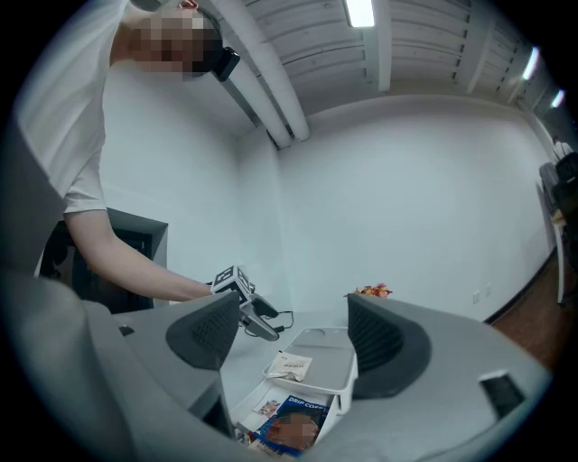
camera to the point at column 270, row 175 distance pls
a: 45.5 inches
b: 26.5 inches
a
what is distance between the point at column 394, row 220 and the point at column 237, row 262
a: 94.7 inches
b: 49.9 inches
b
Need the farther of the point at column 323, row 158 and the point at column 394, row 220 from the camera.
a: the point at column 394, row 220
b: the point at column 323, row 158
b
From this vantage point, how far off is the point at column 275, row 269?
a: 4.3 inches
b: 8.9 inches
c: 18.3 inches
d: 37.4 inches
d
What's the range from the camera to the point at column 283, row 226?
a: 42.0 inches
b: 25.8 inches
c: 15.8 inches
a
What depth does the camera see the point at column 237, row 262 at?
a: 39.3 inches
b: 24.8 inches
a
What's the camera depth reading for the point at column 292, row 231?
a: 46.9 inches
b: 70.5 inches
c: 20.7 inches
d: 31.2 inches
a
